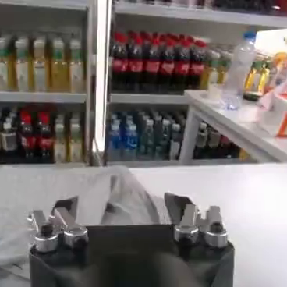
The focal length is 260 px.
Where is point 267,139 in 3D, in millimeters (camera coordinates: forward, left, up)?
(635, -289, 10)

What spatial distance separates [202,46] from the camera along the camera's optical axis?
117.4 centimetres

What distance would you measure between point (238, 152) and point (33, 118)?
104.7cm

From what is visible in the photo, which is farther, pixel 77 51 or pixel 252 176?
pixel 77 51

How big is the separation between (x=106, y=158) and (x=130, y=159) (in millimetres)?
137

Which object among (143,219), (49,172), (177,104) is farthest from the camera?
(177,104)

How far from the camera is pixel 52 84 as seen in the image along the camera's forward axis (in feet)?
3.45

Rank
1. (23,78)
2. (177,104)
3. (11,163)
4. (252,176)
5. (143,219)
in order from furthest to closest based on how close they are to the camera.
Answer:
(177,104), (11,163), (23,78), (252,176), (143,219)

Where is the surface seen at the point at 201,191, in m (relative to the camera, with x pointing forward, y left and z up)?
(0.390, -0.084, -0.071)

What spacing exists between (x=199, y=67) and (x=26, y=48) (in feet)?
2.42

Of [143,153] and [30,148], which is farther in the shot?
[143,153]

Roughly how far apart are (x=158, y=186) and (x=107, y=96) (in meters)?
0.70

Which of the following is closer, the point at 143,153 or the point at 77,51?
the point at 77,51

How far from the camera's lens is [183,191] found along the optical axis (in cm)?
38.3

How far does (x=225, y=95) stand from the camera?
85.8 cm

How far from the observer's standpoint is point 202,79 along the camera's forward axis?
1229 mm

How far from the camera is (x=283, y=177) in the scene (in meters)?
0.46

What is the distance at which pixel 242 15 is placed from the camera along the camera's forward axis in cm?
113.7

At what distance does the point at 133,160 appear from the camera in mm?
1272

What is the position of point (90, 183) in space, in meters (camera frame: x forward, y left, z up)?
(0.369, 0.077, -0.058)

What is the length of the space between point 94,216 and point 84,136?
36.03 inches

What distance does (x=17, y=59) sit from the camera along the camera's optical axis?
973 mm

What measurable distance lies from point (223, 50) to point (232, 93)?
471mm
